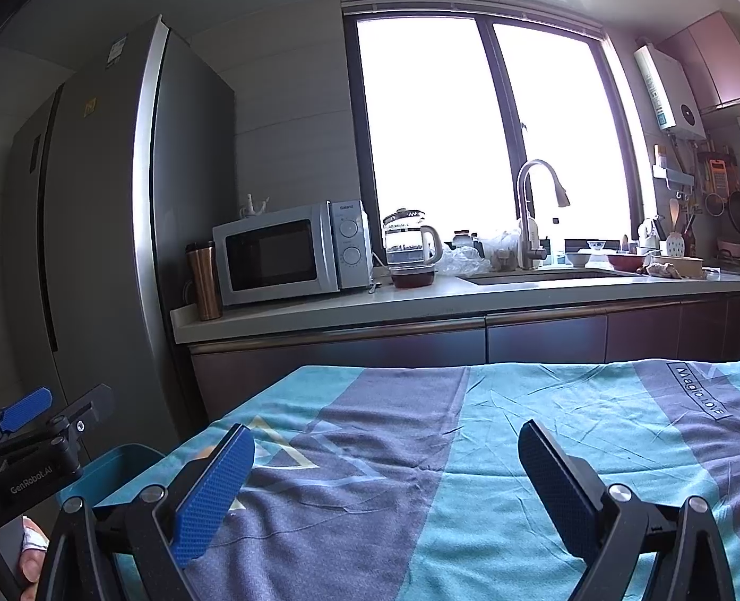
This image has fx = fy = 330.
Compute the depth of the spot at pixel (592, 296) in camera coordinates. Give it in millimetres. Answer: 668
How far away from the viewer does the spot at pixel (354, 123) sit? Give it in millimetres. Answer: 1227
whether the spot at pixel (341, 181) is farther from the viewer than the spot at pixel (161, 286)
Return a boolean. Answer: true
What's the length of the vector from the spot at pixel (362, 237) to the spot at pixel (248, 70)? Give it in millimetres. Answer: 1084
